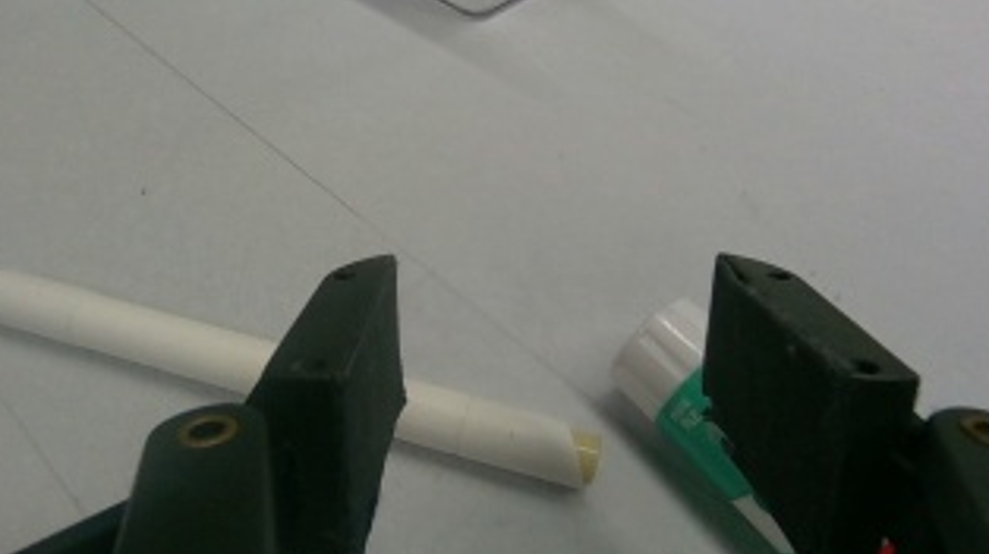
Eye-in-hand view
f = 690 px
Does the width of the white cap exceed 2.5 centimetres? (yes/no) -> no
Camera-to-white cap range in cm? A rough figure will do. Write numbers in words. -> fourteen centimetres
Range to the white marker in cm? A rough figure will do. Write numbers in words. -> fifteen centimetres
